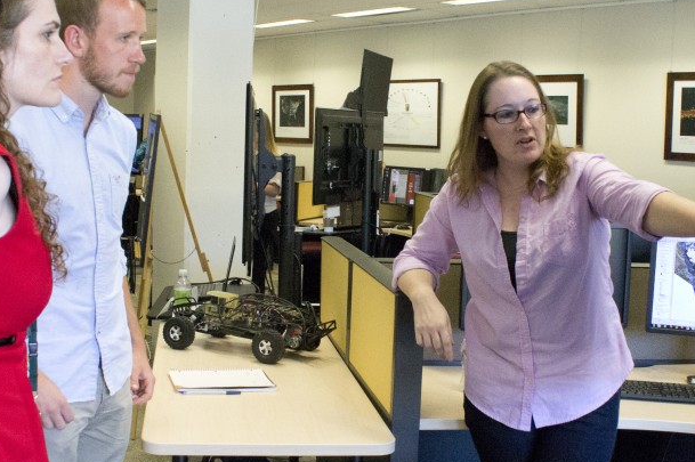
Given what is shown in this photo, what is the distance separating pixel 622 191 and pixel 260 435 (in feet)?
2.99

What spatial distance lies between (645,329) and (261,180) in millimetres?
1286

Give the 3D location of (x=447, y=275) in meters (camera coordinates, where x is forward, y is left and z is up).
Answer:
(2.92, -0.31, -0.14)

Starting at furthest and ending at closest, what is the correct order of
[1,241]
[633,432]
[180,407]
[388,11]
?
[388,11] → [633,432] → [180,407] → [1,241]

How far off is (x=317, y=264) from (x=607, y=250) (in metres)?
3.99

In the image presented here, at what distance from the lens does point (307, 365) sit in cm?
267

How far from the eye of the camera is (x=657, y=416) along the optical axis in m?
2.38

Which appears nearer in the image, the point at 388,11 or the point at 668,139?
the point at 668,139

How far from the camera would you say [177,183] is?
5.17 meters

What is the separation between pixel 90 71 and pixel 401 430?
1012 millimetres

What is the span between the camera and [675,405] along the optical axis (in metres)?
2.48

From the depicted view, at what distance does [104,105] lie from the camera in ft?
6.36

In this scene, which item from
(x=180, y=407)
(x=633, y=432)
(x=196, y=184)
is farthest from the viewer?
(x=196, y=184)

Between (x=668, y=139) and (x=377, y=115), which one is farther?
(x=668, y=139)

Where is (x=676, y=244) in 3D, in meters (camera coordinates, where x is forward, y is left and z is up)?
(2.73, -0.94, -0.04)

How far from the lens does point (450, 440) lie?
2976mm

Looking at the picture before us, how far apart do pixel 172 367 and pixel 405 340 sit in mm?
799

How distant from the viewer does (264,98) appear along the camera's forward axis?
1229cm

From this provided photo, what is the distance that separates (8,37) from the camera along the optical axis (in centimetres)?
130

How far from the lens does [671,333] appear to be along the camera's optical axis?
2756 mm

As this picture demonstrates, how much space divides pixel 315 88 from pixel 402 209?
327 centimetres

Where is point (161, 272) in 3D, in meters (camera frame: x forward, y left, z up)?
(5.53, 1.07, -0.24)

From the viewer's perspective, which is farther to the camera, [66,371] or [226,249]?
[226,249]
